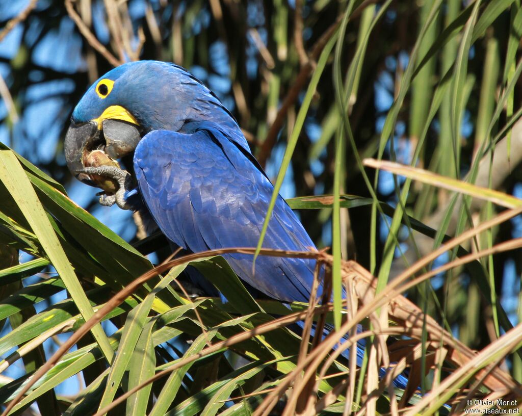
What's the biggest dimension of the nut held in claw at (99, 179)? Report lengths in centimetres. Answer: Roughly 6.6 centimetres
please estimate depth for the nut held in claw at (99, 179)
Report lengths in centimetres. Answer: Roughly 124.2 centimetres
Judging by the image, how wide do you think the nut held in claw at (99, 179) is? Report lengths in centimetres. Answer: Roughly 4.2 centimetres
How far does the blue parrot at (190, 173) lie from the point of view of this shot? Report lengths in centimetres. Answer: Roughly 118.9 centimetres
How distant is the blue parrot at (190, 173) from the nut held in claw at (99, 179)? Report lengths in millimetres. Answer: Roughly 137 millimetres
